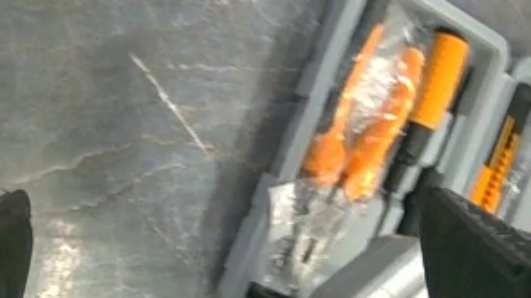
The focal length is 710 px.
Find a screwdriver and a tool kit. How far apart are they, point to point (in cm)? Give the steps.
Screwdriver: pixel (448, 47), depth: about 39.9 cm
Tool kit: pixel (416, 102), depth: about 39.3 cm
Difference in the image plane: about 3.7 cm
Depth difference = 39.9 - 39.3 = 0.6 cm
Distance = sqrt(difference in the image plane^2 + depth difference^2) = sqrt(3.7^2 + 0.6^2) = 3.7 cm
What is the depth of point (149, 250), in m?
0.358
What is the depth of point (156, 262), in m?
0.361
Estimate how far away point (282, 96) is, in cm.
37.7
